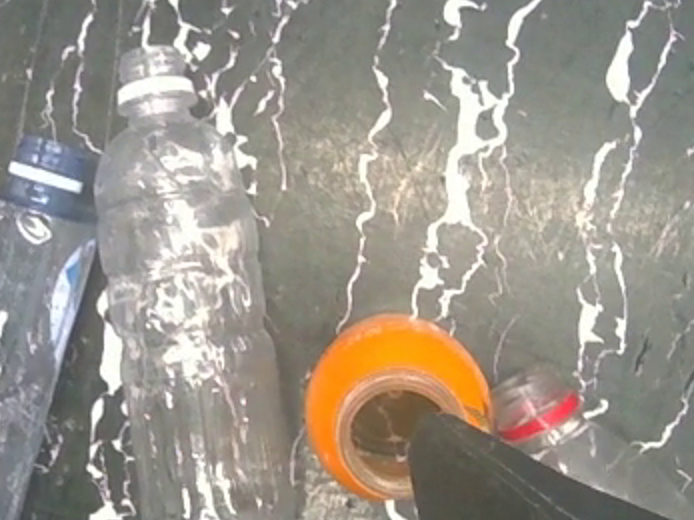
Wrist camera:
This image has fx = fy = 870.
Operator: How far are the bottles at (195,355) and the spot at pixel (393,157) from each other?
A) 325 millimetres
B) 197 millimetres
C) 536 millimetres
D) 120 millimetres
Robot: D)
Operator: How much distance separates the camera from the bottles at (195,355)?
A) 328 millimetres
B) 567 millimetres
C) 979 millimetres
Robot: A)
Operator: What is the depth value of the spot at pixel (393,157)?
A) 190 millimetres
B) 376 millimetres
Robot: B)
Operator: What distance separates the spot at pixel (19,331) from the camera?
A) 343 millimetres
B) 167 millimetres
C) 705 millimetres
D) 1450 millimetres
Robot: A)
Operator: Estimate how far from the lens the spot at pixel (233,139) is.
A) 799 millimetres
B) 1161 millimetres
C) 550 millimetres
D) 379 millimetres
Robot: D)
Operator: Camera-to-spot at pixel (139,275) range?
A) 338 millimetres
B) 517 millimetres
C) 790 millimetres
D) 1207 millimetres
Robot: A)
